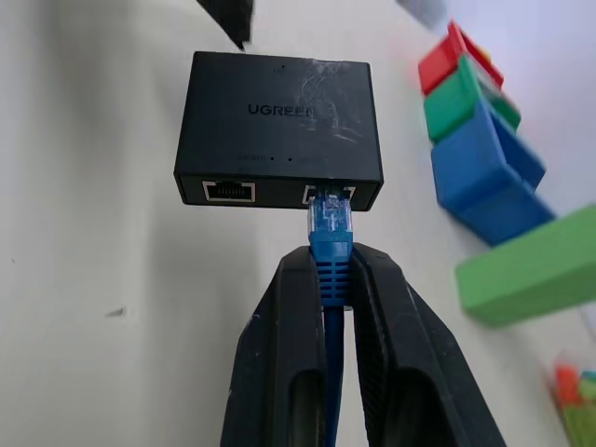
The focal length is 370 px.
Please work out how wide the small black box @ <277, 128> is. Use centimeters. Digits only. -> 5.8
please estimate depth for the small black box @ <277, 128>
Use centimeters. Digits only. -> 10.7
